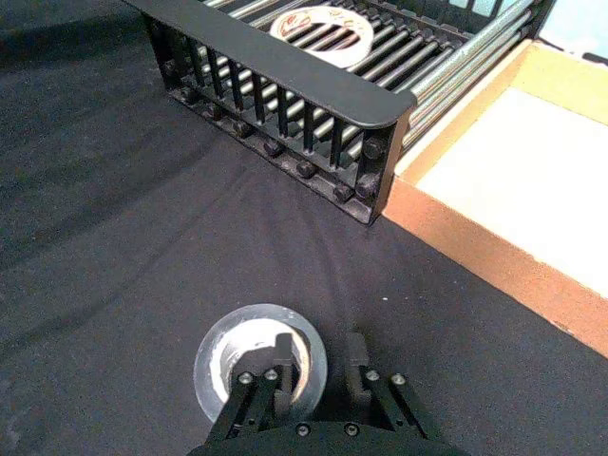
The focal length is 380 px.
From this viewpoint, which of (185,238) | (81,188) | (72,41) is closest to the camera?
(185,238)

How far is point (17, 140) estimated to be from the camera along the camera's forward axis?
29.1 cm

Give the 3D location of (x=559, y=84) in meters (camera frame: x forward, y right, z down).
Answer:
(0.303, 0.207, -0.122)

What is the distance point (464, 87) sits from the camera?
252mm

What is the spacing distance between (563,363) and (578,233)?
91mm

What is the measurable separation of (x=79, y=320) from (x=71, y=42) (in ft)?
1.048

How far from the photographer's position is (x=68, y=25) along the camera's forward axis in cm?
39.9

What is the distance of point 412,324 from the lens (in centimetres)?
20.2

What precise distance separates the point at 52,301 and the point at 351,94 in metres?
0.198

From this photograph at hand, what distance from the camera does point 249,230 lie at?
0.783 ft

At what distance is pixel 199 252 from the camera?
230 mm

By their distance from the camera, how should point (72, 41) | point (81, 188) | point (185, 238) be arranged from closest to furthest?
1. point (185, 238)
2. point (81, 188)
3. point (72, 41)

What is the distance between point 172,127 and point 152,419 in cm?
21.4

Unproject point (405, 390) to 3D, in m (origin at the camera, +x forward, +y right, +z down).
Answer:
(0.149, 0.040, 0.063)

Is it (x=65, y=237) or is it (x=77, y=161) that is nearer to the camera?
(x=65, y=237)

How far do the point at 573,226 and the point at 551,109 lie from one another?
0.414 feet

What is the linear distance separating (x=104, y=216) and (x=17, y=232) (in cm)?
5.5

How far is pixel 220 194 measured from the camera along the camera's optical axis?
25.7 centimetres

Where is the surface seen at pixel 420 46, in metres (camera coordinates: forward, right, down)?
(0.355, 0.109, -0.180)

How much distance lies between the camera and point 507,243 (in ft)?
0.618

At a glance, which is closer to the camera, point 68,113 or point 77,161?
point 77,161

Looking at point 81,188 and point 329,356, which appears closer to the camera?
point 329,356

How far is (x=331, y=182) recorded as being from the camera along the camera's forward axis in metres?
0.255
